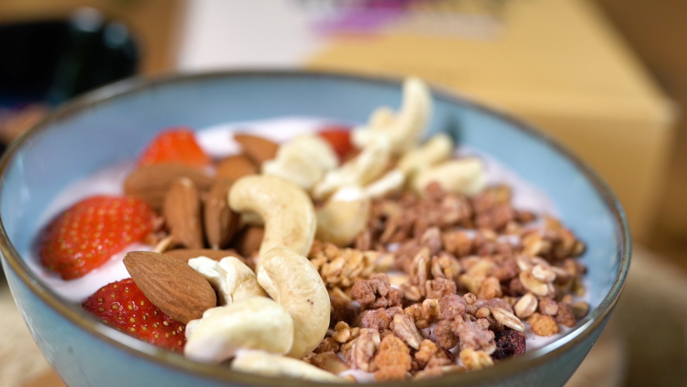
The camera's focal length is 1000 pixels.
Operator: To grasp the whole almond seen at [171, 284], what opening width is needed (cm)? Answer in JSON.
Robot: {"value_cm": 1.1}
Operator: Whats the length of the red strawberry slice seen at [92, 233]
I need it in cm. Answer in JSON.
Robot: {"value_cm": 3.0}
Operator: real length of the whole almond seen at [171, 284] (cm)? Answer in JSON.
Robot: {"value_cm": 2.1}
